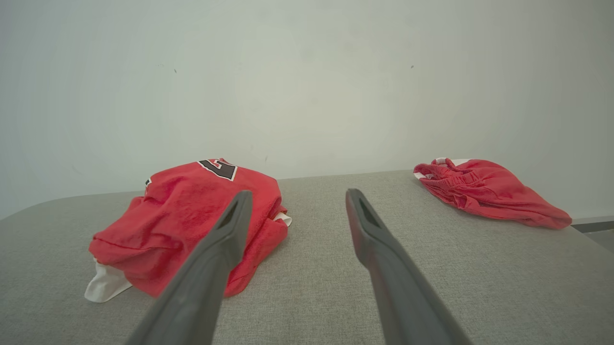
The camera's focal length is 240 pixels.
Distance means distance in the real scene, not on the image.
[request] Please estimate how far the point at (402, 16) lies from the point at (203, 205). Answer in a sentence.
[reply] My estimate is 58.9 cm.
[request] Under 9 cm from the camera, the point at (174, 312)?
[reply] yes
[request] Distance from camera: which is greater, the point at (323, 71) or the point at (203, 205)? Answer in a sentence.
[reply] I think the point at (323, 71).
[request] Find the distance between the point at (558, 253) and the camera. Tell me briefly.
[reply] About 25.2 cm.
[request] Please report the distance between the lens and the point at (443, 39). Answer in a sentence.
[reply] It's roughly 53.0 cm from the lens.
